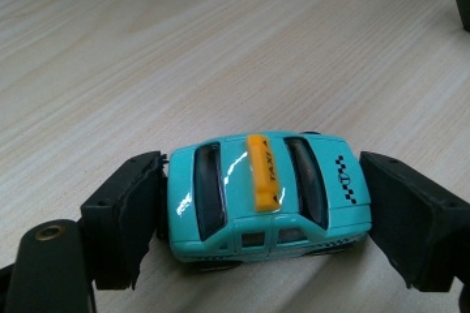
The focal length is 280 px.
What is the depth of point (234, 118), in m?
0.120
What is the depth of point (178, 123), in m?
0.119
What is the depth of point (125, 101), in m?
0.125
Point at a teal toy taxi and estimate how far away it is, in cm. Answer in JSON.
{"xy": [269, 196], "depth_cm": 6.5}
